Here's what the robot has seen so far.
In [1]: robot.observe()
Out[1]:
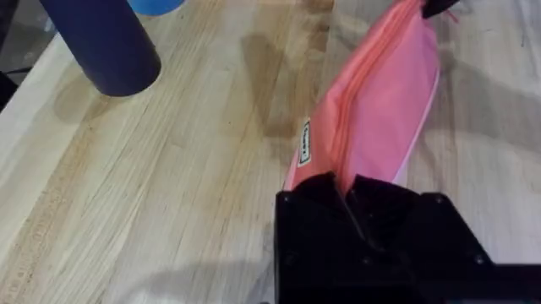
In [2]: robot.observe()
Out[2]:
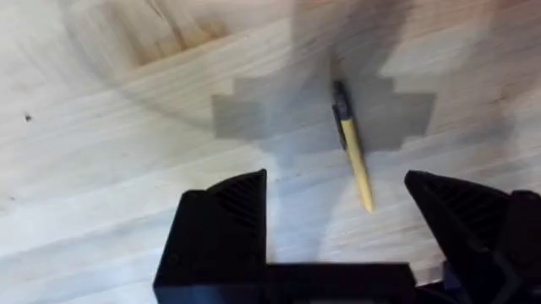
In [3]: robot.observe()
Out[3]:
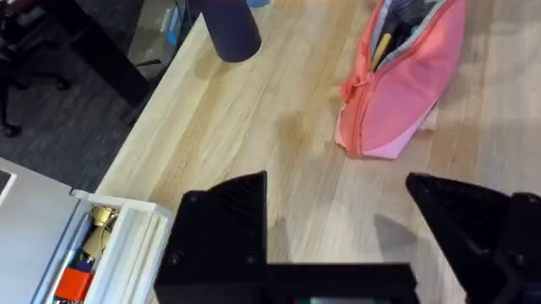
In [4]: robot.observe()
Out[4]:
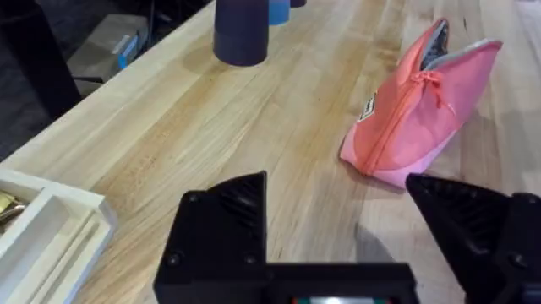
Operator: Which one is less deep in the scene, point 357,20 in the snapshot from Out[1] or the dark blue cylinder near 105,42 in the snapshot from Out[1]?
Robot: Going with the dark blue cylinder near 105,42 in the snapshot from Out[1].
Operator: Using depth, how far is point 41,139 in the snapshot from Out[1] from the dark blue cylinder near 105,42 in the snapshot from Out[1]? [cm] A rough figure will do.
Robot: My estimate is 12 centimeters.
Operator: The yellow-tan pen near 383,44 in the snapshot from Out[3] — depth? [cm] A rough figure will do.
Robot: Maybe 38 centimeters.
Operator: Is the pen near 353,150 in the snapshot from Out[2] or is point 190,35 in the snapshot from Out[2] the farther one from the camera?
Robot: The pen near 353,150 in the snapshot from Out[2] sits farther back.
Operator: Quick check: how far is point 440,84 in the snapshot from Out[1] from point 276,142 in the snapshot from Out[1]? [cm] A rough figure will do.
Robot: Close to 19 centimeters.
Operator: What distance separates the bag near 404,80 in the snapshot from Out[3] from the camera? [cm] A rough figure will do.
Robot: It's roughly 33 centimeters from the lens.
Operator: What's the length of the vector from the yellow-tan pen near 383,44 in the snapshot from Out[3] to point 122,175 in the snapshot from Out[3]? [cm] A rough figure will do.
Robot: Straight line: 39 centimeters.
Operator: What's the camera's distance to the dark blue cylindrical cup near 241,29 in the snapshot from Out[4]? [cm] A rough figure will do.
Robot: 38 centimeters.
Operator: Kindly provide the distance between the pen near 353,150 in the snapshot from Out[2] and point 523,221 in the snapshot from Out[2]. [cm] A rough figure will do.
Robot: I'd say 14 centimeters.
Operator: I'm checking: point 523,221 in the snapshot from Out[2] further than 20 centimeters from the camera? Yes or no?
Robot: no
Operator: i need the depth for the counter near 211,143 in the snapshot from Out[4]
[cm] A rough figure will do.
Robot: I'd say 32 centimeters.
